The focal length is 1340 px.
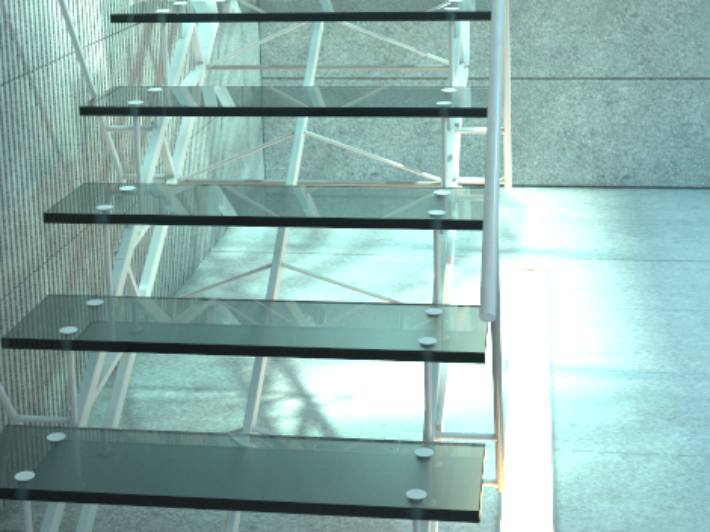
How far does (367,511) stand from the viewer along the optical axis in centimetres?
206

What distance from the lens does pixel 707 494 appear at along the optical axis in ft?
8.69

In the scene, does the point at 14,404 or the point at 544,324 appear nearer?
the point at 14,404

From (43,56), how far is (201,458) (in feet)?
3.25

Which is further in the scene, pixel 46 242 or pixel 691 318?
pixel 691 318

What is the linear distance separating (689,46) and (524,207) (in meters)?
0.83

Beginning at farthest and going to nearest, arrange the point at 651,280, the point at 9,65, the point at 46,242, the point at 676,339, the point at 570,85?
the point at 570,85
the point at 651,280
the point at 676,339
the point at 46,242
the point at 9,65

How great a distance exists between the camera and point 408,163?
4.97 m

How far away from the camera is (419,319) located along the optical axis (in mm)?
2369

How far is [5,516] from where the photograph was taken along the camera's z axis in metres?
2.62

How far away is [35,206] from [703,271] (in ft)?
6.81

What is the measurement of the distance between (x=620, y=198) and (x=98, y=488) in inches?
118

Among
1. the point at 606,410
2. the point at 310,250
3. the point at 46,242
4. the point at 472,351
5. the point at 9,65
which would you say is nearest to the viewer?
the point at 472,351

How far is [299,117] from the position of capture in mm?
2830

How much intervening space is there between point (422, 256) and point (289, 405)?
3.85ft

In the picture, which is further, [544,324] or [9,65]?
[544,324]

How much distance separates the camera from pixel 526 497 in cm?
265

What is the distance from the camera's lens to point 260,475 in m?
2.16

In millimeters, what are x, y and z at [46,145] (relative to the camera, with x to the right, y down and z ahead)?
(-646, -250, 2778)

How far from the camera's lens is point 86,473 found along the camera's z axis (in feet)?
7.14

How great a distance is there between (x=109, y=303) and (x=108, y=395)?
2.39ft

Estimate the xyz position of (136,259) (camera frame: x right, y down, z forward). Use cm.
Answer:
(-56, -2, 345)

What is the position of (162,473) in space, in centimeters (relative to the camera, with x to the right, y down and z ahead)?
(-31, 33, 217)
